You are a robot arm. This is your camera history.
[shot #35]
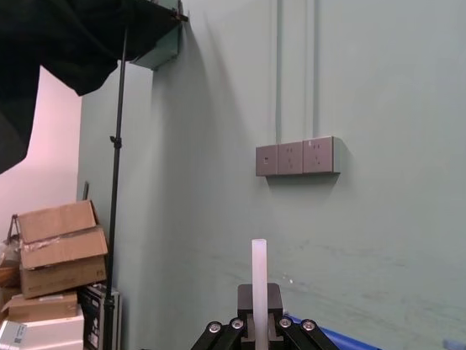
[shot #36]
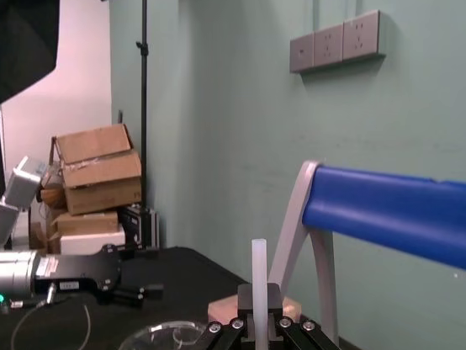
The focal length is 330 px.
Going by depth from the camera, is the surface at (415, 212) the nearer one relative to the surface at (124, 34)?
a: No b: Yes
b
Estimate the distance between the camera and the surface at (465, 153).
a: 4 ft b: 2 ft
b
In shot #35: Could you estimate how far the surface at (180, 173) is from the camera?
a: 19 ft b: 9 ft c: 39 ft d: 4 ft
d
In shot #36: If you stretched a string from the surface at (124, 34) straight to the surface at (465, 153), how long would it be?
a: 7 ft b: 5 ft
a
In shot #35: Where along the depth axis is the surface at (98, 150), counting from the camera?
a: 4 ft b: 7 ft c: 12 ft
b
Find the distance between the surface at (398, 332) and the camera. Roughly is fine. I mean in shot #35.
2 ft.
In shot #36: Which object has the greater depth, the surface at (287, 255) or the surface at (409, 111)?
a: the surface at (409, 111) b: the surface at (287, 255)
a
